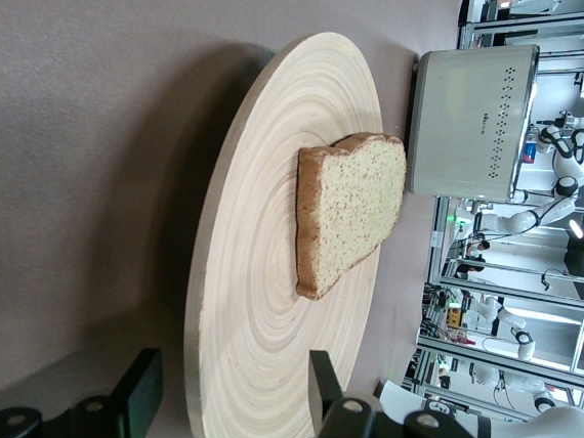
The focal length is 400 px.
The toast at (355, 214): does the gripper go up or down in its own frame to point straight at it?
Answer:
It's up.
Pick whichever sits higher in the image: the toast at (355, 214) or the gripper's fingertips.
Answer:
In the image, the toast at (355, 214) appears higher than the gripper's fingertips.
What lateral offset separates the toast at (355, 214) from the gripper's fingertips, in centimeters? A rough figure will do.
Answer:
Approximately 9 centimeters to the right.
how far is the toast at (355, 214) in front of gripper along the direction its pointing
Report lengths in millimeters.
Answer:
About 165 millimeters.
